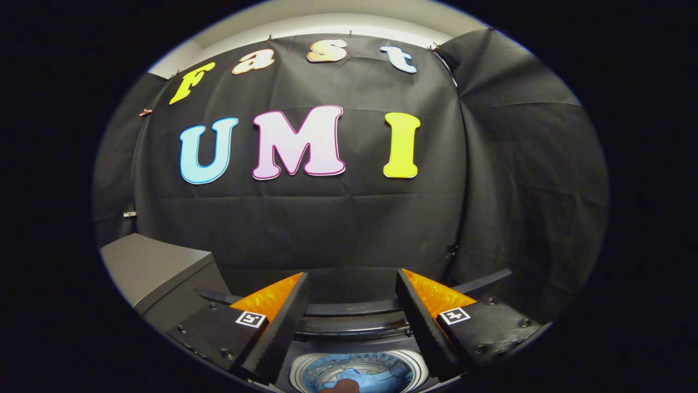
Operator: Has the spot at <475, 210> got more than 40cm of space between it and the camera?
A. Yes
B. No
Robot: A. Yes
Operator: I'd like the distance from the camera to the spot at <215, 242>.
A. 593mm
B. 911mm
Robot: A. 593mm
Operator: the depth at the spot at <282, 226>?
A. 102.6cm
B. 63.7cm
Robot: B. 63.7cm
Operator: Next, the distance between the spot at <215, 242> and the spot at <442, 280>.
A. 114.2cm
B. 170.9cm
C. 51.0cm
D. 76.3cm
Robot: A. 114.2cm
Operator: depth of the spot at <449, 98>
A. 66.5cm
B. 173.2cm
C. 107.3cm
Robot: A. 66.5cm
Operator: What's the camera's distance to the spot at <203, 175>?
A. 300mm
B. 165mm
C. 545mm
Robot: C. 545mm
